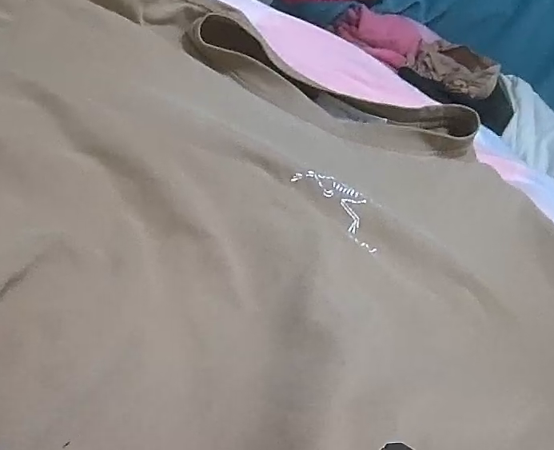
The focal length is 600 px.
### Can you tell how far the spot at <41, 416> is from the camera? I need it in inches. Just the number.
6

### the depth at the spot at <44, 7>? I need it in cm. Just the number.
34

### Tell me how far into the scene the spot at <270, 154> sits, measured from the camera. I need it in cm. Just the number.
32

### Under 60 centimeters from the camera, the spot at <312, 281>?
Yes.

